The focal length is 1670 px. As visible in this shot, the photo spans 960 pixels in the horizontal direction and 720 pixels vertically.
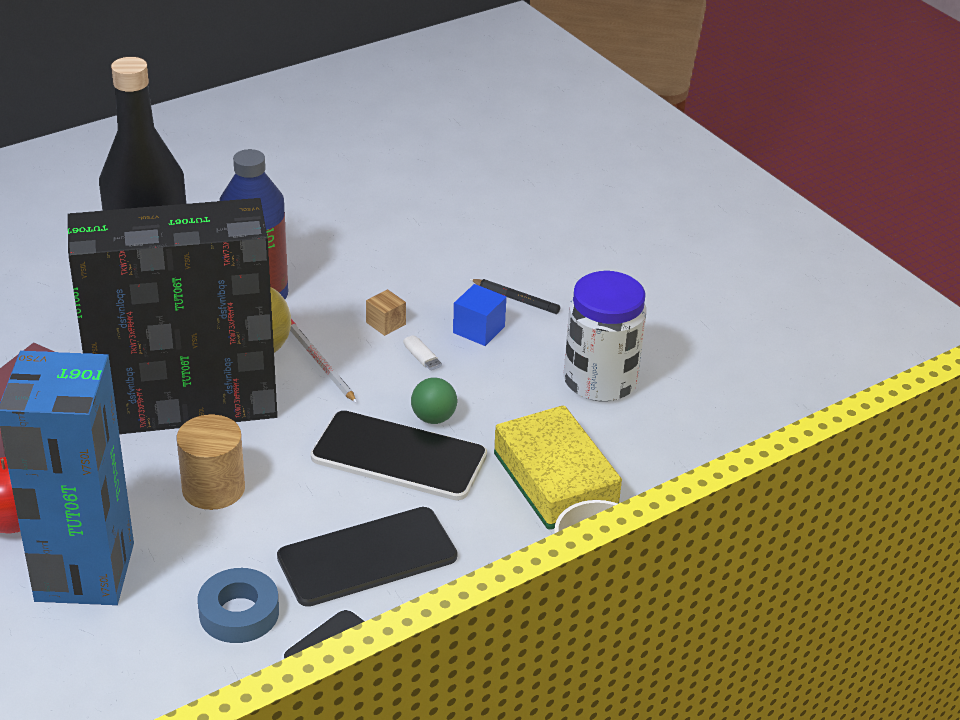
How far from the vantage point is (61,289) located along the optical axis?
1.683 m

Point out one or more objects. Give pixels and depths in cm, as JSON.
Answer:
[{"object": "box", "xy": [67, 476], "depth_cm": 126.6}, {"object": "pencil", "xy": [518, 295], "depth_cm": 168.8}]

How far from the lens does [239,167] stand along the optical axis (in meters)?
1.582

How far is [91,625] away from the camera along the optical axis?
1.339 m

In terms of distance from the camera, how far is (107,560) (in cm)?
132.3

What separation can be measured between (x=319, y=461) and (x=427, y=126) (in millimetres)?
593

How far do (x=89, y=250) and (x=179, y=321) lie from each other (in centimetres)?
10.5

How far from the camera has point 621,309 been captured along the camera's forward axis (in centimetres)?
151.0

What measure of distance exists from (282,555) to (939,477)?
0.583 meters

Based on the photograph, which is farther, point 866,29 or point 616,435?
point 866,29

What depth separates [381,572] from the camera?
1384 mm

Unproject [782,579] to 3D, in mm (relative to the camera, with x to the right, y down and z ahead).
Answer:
(180, 131, 993)

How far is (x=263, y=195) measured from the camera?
5.240 feet

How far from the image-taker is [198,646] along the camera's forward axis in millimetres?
1326

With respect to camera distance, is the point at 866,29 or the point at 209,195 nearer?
the point at 209,195

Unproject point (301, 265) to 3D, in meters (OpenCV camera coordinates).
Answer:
(-0.185, -0.098, 1.729)

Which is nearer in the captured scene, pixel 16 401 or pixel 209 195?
pixel 16 401

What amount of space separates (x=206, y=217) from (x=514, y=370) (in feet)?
1.137
